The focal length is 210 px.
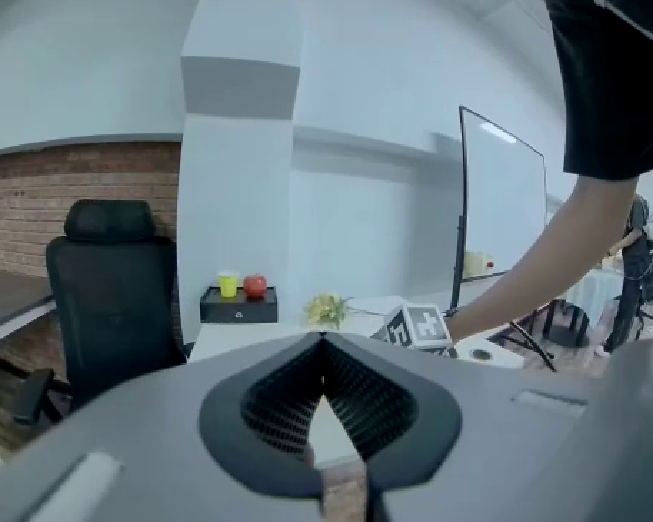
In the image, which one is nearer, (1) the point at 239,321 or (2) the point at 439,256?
(1) the point at 239,321

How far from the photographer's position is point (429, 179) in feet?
3.725

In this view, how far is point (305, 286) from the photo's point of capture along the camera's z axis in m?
1.055

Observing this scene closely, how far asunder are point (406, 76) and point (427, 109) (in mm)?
211

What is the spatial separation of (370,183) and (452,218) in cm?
62.6

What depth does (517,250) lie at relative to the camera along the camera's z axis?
1.145 metres

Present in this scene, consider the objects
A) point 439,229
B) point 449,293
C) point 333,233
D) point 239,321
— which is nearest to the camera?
point 239,321

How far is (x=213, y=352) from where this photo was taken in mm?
489

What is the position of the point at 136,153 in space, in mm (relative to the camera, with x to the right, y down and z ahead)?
(-868, -456, 700)

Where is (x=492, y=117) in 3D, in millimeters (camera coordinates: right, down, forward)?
(1150, -927, 1058)

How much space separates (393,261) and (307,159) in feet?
2.322

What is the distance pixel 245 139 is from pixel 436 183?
3.533 feet

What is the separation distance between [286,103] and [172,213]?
27.00 inches

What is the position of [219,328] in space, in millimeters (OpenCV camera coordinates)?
(-322, 212, 614)

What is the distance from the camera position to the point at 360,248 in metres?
1.100

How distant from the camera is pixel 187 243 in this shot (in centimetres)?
70.3

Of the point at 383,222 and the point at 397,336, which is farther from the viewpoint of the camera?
the point at 383,222

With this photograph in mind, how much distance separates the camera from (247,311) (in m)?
0.664

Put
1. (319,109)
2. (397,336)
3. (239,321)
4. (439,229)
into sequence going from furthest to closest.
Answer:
(439,229) → (319,109) → (239,321) → (397,336)

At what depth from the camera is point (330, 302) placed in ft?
2.338

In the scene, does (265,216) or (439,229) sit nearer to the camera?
(265,216)

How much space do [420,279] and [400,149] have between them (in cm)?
76.7

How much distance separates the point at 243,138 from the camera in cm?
68.0
